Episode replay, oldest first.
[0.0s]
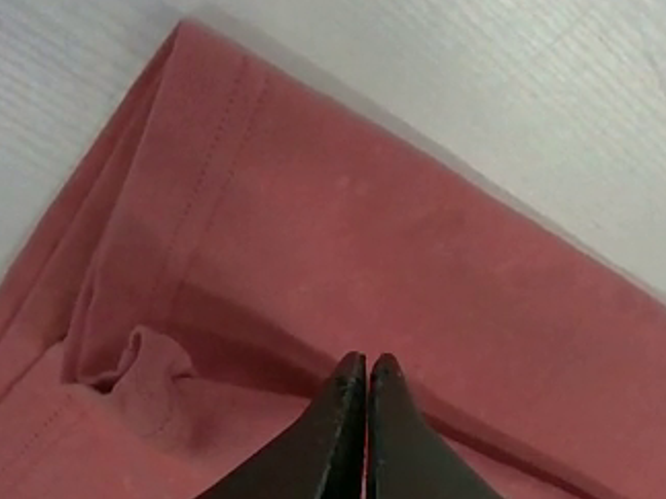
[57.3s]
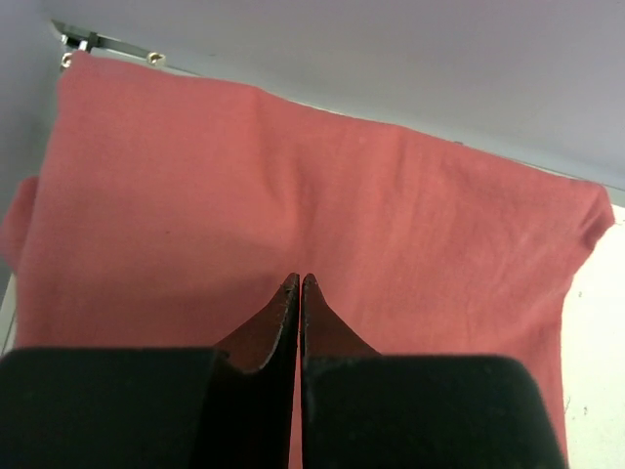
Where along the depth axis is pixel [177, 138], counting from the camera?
0.181m.
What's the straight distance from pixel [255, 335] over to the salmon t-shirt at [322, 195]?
0.117m.
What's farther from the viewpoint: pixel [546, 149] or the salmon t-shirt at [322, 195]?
Pixel [546, 149].
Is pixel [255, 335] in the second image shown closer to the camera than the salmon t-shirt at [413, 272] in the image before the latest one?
Yes.
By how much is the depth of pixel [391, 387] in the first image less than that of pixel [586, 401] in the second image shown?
0.112m.
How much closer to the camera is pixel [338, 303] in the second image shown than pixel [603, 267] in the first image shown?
0.030m.
